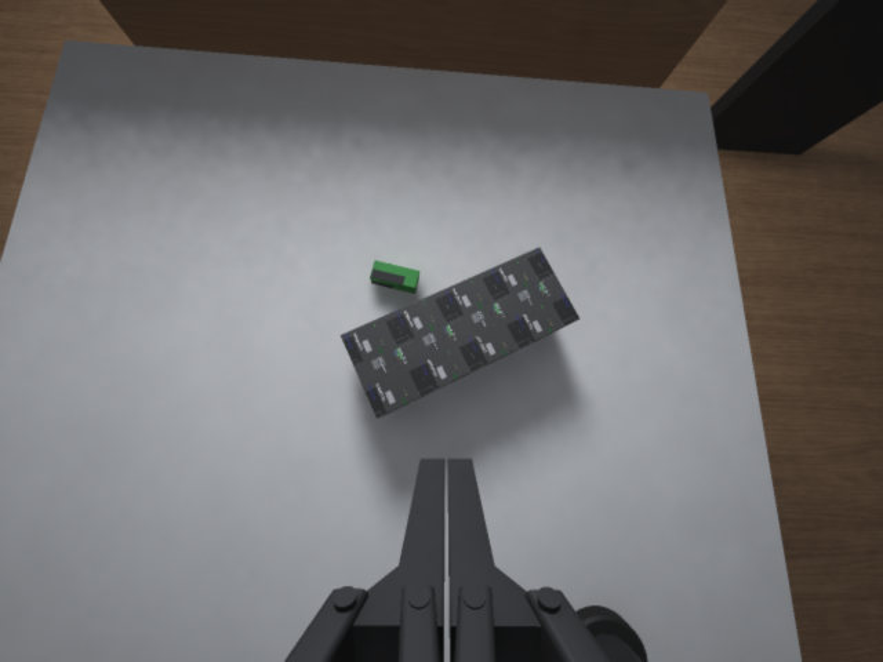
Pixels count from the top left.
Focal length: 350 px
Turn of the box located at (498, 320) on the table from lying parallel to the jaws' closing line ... 26 degrees
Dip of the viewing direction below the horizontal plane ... 78 degrees
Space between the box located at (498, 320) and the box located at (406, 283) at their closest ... 1 inch
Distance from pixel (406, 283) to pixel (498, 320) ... 5 inches
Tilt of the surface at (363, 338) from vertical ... 90 degrees
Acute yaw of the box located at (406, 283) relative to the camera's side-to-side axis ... 13 degrees
